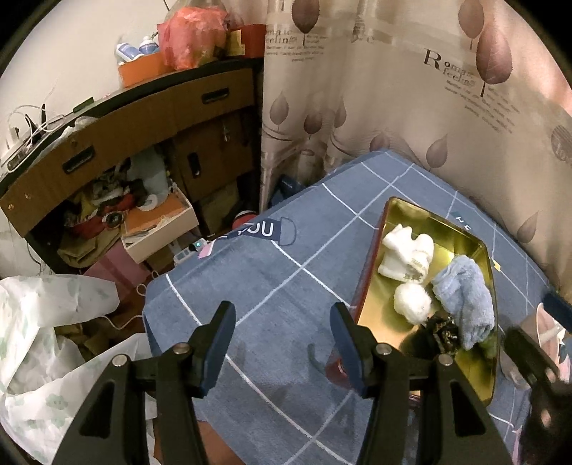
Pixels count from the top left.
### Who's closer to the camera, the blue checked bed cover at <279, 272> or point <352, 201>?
blue checked bed cover at <279, 272>

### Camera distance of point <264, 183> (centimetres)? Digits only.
68.3

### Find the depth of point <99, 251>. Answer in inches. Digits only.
22.7

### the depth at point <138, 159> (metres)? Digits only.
0.643

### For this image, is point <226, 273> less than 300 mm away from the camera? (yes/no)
Yes.

